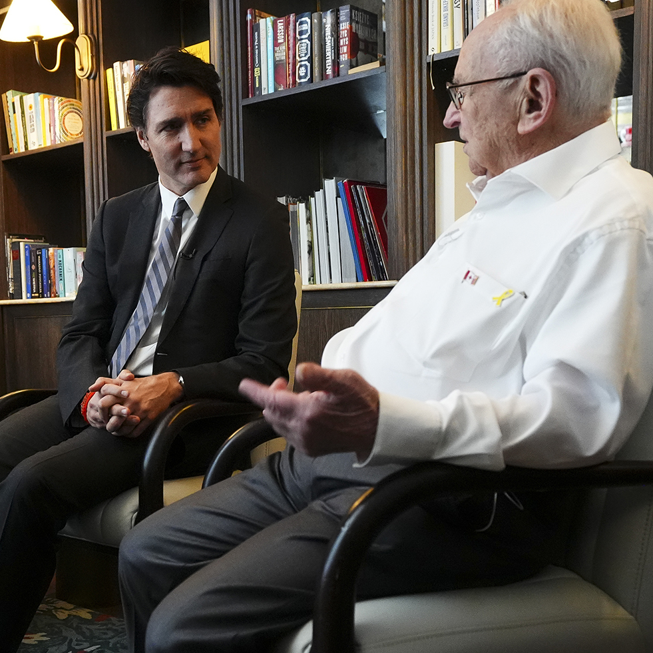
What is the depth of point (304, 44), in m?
2.471
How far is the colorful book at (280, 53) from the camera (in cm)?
252.5
